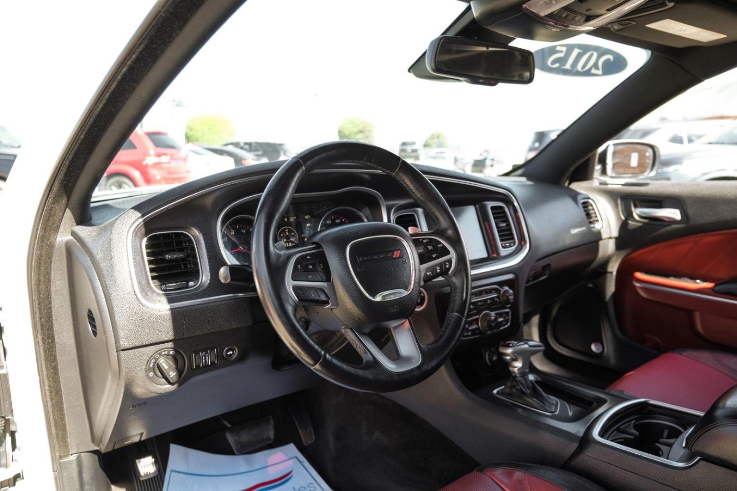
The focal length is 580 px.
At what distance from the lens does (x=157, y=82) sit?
3.49 feet

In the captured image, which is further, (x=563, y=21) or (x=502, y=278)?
(x=502, y=278)

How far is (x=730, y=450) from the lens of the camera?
1.25 metres

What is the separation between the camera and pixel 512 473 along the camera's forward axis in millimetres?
1469

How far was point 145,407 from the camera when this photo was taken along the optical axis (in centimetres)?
163

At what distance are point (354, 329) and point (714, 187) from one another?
6.13ft

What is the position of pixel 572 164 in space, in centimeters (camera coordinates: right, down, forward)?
(98, -39, 278)

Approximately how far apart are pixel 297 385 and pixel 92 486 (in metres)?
0.69

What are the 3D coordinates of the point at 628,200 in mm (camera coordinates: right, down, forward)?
(1232, -215, 2754)

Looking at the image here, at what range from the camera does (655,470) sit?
144 centimetres

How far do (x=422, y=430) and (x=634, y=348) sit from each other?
114 cm

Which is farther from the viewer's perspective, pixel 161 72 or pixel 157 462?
pixel 157 462

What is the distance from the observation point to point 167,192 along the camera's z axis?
1.55m

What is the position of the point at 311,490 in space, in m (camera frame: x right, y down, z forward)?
(-0.20, 0.86, 2.04)

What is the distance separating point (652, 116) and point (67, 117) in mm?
2276

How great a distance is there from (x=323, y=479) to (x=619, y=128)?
1.88 meters

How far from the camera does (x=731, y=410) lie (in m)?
1.30

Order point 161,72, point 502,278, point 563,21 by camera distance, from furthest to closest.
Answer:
point 502,278, point 563,21, point 161,72

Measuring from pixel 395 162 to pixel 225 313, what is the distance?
2.04 ft

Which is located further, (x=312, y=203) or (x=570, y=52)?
(x=570, y=52)

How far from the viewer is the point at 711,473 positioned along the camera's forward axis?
1.34m

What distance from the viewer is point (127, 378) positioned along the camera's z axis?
1.49 m

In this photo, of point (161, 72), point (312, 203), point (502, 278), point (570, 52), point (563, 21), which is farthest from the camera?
point (570, 52)
